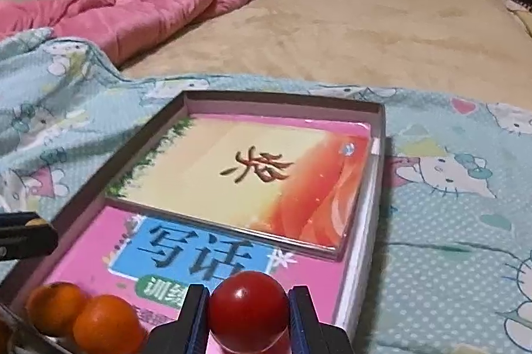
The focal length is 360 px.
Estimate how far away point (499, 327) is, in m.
0.16
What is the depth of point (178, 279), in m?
0.23
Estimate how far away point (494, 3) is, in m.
0.87
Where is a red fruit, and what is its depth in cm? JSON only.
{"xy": [248, 310], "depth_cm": 10.6}
